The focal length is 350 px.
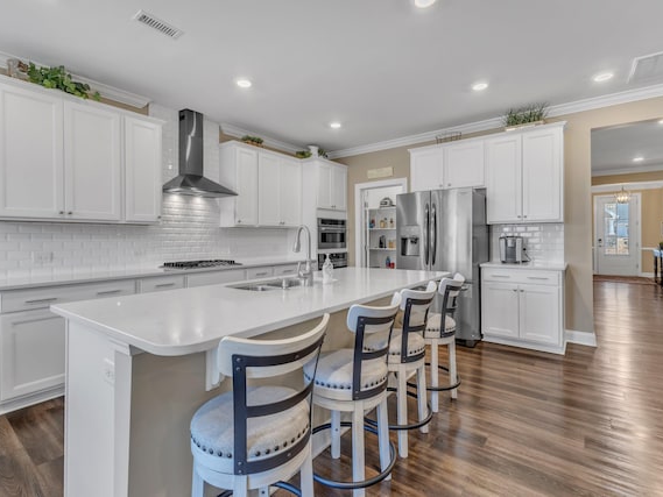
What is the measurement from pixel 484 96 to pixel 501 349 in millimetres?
2811

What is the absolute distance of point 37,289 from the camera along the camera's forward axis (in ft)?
8.57

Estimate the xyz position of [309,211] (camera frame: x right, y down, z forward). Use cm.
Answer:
(-35, -59, 551)

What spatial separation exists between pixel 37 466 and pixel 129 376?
1.42 m

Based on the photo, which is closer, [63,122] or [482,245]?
[63,122]

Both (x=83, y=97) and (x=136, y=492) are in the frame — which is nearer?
(x=136, y=492)

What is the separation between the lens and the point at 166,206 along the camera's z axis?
409cm

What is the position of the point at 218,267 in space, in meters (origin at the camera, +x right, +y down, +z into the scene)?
(-1.29, 0.21, 3.96)

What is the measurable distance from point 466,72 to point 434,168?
5.22ft

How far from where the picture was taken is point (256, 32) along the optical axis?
265cm

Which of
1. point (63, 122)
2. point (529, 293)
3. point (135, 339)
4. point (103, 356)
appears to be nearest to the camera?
point (135, 339)

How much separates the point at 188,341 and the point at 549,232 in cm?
453

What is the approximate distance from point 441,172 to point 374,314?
12.1 ft

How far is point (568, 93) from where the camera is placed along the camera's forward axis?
12.7 feet

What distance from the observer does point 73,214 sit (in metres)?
3.03

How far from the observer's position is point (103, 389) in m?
1.32

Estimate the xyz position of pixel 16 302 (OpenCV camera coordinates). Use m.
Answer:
(-2.31, 0.39, 2.51)

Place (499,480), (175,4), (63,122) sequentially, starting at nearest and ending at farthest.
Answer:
(499,480) → (175,4) → (63,122)

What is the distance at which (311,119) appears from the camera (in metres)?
4.57

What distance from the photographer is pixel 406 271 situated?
3305mm

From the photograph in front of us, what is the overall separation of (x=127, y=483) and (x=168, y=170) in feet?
11.9

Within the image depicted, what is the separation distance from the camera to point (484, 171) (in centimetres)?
446

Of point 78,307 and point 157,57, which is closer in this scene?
point 78,307
